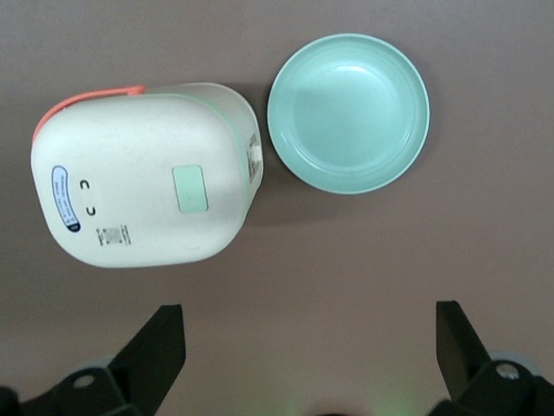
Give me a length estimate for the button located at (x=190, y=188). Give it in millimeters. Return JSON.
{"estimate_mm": 45}
